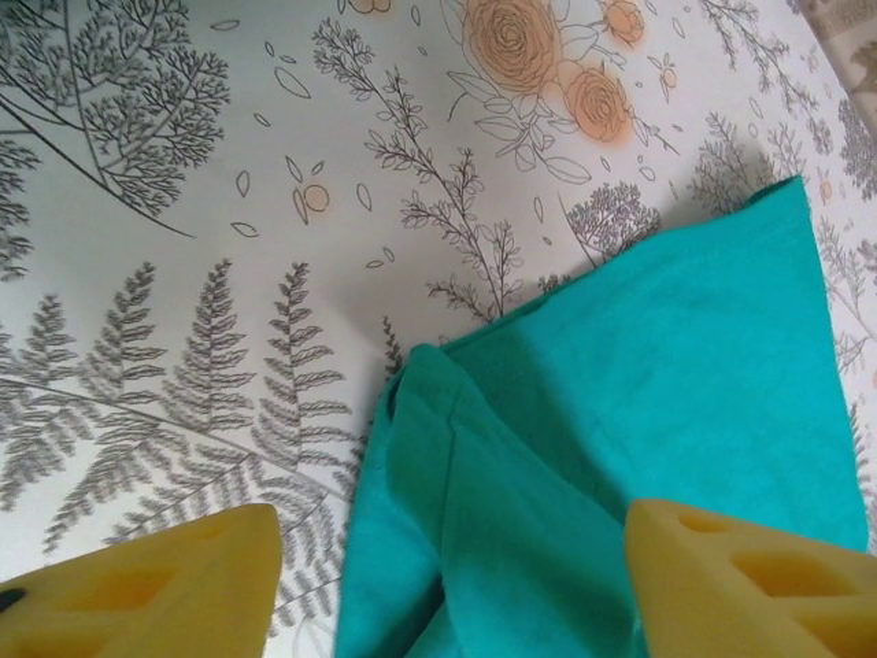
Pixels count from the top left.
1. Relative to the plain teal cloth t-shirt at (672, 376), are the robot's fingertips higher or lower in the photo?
lower
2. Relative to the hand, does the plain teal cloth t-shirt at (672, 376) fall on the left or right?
right
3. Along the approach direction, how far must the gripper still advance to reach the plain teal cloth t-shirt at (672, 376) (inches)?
4.4 inches
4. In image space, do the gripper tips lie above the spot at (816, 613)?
yes
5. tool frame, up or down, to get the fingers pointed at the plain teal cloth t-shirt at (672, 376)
down
